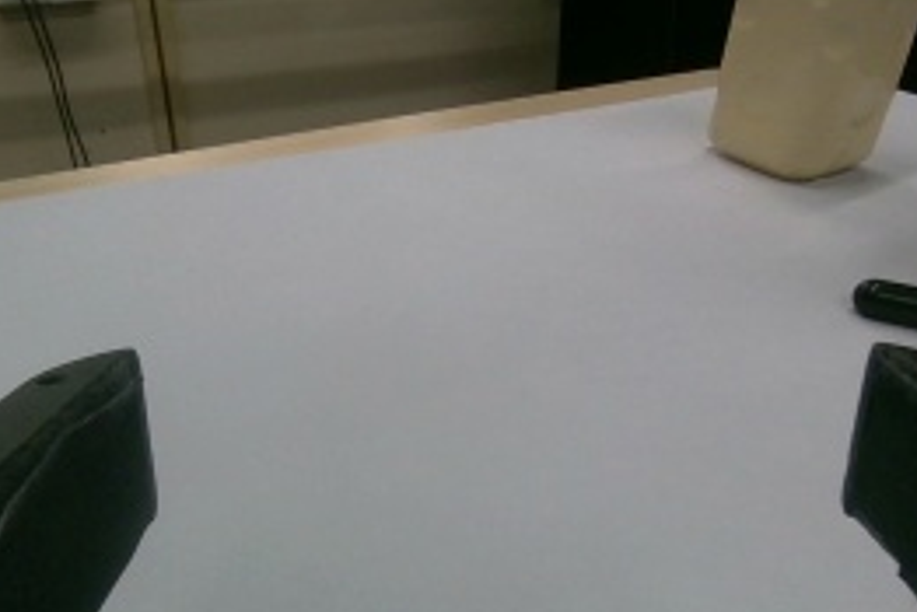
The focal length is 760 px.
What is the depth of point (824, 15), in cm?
40.3
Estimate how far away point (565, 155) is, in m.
0.484
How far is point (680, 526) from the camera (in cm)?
22.2
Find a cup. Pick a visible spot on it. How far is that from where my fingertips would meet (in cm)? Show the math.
Where the fingertips would meet: pixel (489, 379), depth ≈ 11.4 cm
Cup: pixel (824, 29), depth ≈ 40.5 cm
Ahead = object depth - fingertip depth = 40.5 - 11.4 = 29.1 cm
Right of the fingertips ≈ 20.5 cm
Down from the fingertips ≈ -16.9 cm
Straight-line distance = √(ahead² + right² + down²) = √(29.1² + 20.5² + (-16.9)²) = 39.4 cm
